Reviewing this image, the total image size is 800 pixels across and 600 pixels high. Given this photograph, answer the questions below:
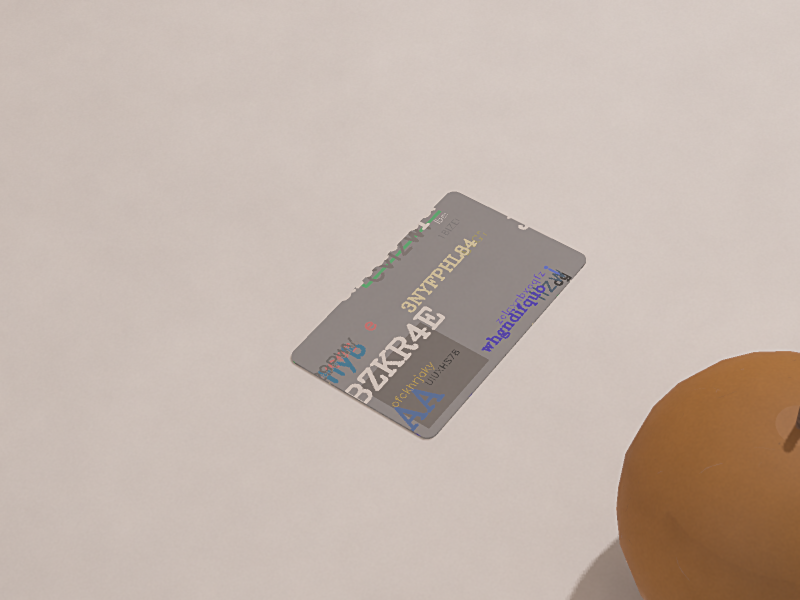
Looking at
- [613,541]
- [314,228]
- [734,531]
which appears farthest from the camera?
[314,228]

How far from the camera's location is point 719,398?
1.214 feet

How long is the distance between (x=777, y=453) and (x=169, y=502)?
0.580 ft

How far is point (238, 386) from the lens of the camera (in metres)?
0.47

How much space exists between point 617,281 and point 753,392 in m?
0.12

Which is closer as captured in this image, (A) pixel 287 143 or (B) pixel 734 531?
(B) pixel 734 531

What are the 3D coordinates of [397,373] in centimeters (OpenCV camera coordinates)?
(-0.1, 2.2, 46.7)

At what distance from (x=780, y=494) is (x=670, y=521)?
2.7cm

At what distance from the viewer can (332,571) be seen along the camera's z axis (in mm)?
426

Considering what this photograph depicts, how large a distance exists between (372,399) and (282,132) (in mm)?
121

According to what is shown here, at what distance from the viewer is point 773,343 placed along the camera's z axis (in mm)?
468

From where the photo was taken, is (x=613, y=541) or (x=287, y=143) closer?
(x=613, y=541)

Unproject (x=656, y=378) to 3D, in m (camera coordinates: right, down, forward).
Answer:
(0.076, 0.023, 0.462)

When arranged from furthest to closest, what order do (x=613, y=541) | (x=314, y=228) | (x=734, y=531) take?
(x=314, y=228)
(x=613, y=541)
(x=734, y=531)

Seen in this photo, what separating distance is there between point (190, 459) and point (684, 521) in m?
0.16

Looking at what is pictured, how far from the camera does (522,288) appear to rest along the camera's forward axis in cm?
48.6

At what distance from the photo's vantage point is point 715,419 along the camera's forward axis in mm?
366

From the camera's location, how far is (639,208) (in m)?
0.51

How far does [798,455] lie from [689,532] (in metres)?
0.03

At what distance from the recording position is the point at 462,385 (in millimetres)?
463

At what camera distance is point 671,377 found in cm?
46.2

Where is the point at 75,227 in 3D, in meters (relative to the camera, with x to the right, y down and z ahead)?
(-0.107, -0.024, 0.514)
